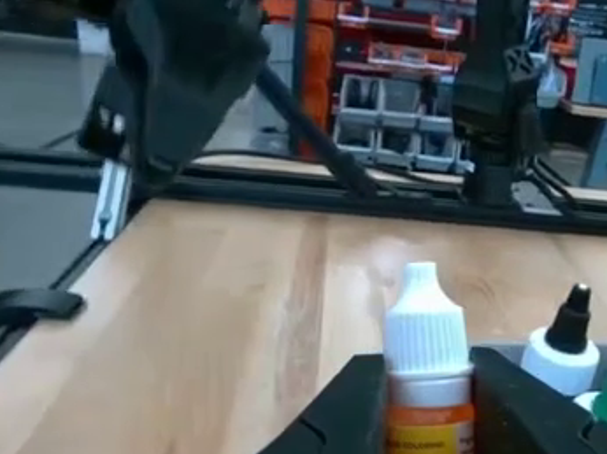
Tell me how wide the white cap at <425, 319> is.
0.014 metres
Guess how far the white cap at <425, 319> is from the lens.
0.100 metres
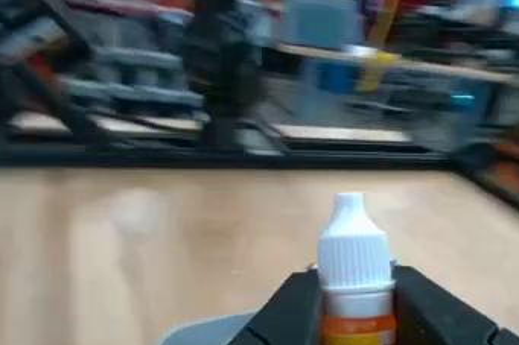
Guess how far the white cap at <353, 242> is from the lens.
0.100 metres
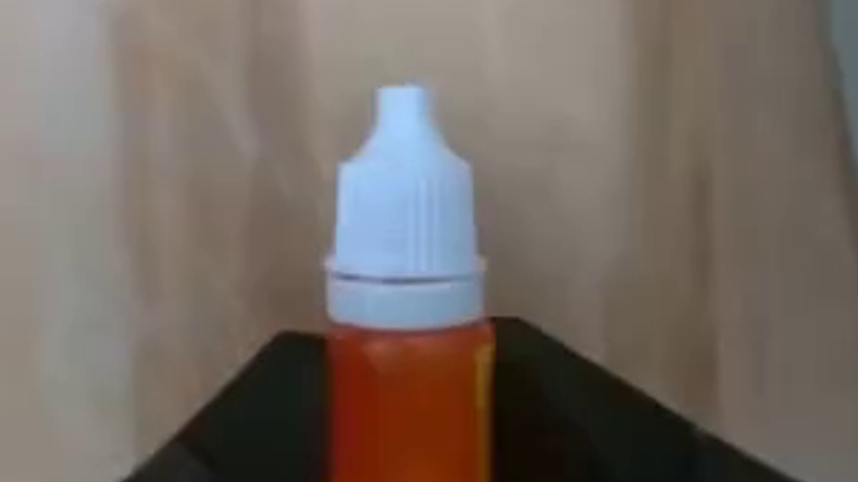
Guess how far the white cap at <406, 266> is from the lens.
0.094 metres
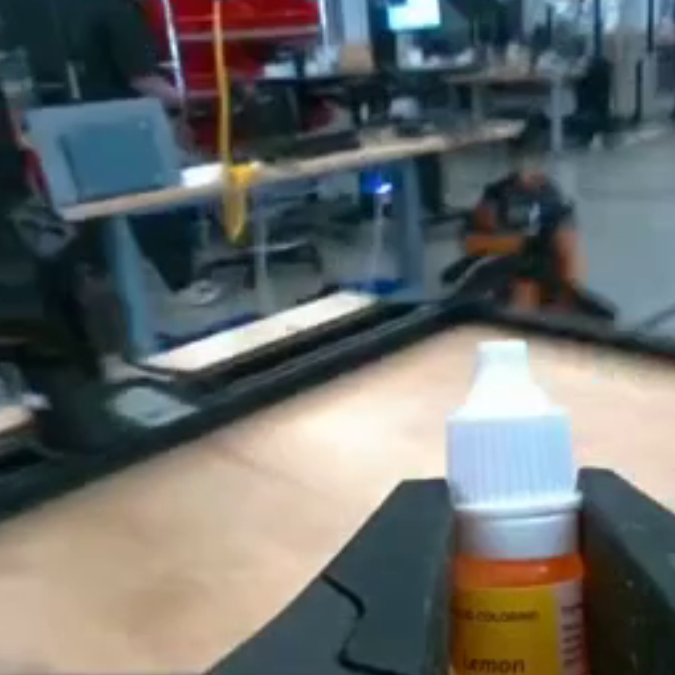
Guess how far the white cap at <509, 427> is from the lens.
0.099 metres
